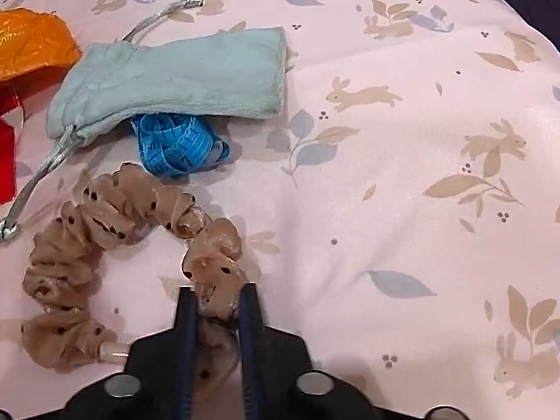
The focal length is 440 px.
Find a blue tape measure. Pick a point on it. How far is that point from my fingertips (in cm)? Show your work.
Where the fingertips would meet: at (222, 315), depth ≈ 12.9 cm
Blue tape measure: at (178, 141), depth ≈ 14.5 cm
Ahead = object depth - fingertip depth = 14.5 - 12.9 = 1.6 cm
Right of the fingertips ≈ -1.5 cm
Down from the fingertips ≈ -5.5 cm
Total distance = sqrt(ahead^2 + right^2 + down^2) = sqrt(1.6^2 + (-1.5)^2 + (-5.5)^2) = 5.9 cm
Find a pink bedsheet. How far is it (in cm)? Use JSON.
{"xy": [460, 144], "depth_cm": 14.2}
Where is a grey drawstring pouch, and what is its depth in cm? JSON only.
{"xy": [166, 74], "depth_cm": 16.5}
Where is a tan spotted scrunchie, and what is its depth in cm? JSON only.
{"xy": [104, 229], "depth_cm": 14.2}
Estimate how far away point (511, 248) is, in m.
0.12
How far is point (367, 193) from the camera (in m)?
0.14
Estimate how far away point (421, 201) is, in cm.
13.3
